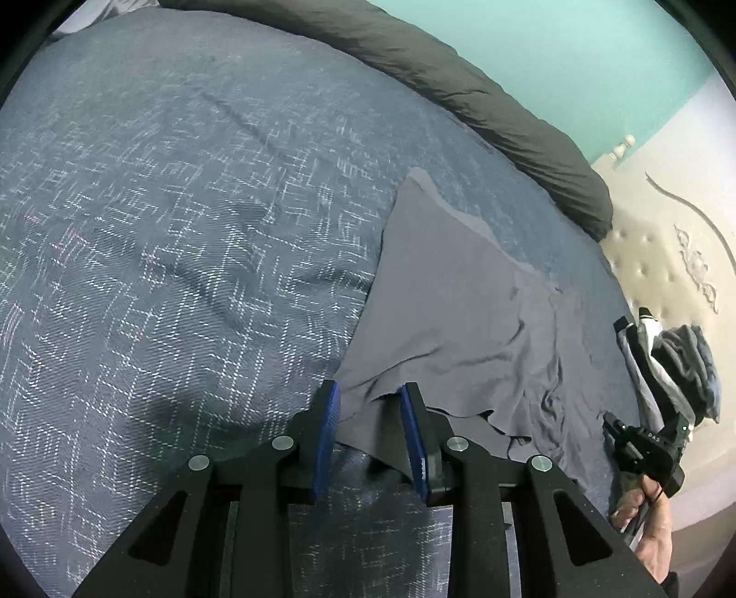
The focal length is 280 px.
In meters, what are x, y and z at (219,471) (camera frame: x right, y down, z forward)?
(-0.043, 0.045, 0.064)

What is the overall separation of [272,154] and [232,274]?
0.335ft

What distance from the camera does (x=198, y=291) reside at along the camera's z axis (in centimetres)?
10.7

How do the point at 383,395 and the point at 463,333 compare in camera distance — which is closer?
the point at 383,395

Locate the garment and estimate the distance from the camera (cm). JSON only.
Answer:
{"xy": [465, 322], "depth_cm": 19.1}

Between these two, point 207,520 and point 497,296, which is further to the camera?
point 497,296

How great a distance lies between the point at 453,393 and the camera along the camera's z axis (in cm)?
15.8

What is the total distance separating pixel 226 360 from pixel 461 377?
0.132 meters

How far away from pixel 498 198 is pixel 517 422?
379 mm

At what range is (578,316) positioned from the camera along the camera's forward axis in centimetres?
37.6

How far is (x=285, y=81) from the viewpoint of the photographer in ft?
0.785

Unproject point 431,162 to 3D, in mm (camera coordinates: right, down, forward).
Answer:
(77, -192, 319)

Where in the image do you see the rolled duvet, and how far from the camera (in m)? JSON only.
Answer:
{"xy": [483, 101], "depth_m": 0.597}

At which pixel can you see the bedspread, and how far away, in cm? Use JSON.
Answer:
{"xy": [183, 257], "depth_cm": 10.6}

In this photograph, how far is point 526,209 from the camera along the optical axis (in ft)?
1.667

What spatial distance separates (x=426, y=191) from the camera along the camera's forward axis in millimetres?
252

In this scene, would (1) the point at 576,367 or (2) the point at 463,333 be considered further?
(1) the point at 576,367

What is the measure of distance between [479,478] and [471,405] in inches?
4.15

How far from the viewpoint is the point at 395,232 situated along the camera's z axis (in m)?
0.194

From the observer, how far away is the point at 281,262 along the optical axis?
0.137 metres
